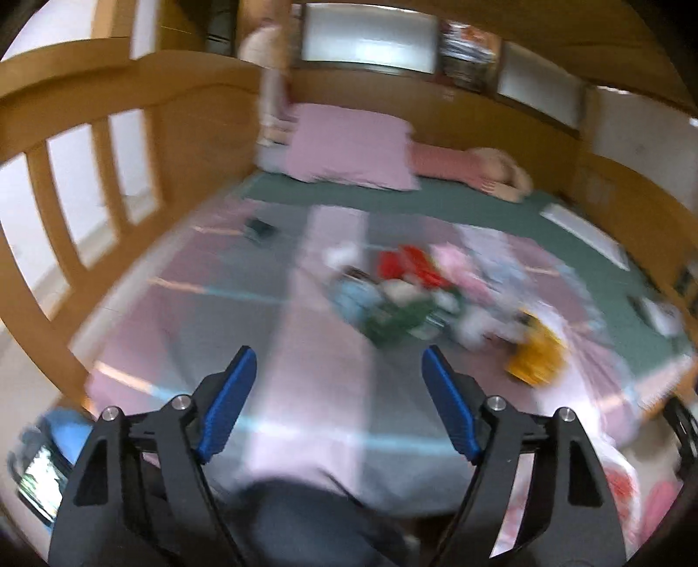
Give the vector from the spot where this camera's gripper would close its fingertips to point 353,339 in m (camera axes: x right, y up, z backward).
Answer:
(0.022, -0.048, -0.242)

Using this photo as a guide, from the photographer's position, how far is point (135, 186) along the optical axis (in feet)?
1.273

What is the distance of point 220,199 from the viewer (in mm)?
733

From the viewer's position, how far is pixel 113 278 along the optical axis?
36.0cm

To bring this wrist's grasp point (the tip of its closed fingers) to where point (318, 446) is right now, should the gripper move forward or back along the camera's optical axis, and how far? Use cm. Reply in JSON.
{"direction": "forward", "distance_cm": 11.4}

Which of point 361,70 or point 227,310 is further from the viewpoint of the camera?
point 361,70

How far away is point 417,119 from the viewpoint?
1.218 meters

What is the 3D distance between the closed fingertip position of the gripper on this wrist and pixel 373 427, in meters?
0.196

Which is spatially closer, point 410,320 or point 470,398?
point 470,398

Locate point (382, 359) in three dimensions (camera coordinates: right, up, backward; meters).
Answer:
(0.059, -0.105, -0.348)

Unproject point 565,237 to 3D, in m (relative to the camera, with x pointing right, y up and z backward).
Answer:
(0.909, 0.175, -0.777)

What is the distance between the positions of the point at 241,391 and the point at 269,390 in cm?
23.0

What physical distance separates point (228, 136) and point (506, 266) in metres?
0.870

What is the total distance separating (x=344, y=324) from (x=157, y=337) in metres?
0.292

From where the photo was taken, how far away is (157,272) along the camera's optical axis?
450 mm

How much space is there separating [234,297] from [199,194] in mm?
399

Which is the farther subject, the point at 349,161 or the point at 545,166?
the point at 545,166

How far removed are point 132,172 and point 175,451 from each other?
1.771 ft

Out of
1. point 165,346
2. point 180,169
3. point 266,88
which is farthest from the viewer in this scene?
point 266,88

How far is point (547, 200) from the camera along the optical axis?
3.739ft

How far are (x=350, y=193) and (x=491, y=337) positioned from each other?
1.993 ft

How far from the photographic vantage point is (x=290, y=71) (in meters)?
1.096

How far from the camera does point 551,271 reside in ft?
1.819

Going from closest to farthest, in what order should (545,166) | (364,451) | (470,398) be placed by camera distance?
1. (470,398)
2. (364,451)
3. (545,166)

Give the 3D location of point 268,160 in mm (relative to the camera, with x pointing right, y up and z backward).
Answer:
(-266, 461, -934)

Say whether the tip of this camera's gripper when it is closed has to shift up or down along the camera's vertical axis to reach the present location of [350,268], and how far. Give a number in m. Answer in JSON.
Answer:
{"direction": "up", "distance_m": 0.057}

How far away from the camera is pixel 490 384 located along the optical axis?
1.028ft
